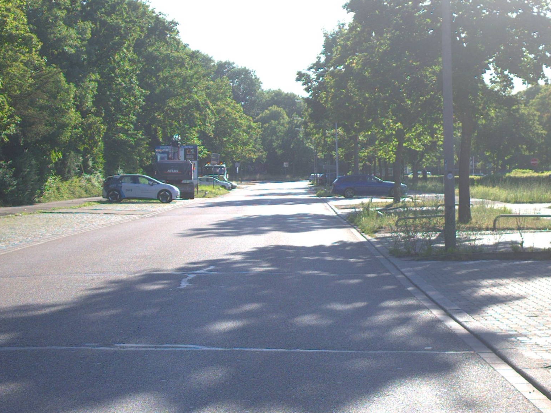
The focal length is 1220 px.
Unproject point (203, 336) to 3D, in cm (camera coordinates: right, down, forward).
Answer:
(-66, 119, 1124)

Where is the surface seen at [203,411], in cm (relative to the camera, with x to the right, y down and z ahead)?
(-46, 130, 781)

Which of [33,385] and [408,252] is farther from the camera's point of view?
[408,252]

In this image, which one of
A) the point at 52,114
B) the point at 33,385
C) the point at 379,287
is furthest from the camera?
the point at 52,114

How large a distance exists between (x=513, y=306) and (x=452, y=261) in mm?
6494

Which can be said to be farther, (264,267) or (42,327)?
(264,267)

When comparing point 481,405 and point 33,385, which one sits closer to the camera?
point 481,405

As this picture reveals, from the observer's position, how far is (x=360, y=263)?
66.6 feet

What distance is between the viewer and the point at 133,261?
67.9ft

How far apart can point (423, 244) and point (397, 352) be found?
11.1 m

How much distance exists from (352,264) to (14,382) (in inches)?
457

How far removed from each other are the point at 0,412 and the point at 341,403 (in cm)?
221

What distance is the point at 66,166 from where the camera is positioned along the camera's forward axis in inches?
2491

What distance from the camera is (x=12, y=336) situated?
1133 centimetres

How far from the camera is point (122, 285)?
16.2 m

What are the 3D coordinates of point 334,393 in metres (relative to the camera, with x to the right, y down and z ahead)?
(0.41, 1.28, 8.40)

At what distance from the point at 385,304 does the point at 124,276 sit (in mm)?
4912

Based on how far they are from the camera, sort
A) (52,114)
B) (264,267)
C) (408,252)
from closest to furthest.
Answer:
(264,267) < (408,252) < (52,114)

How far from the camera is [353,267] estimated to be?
19.2 meters

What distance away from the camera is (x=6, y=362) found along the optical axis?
387 inches

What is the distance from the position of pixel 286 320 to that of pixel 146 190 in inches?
2155

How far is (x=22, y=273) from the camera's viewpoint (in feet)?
61.3

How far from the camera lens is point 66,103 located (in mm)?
64780
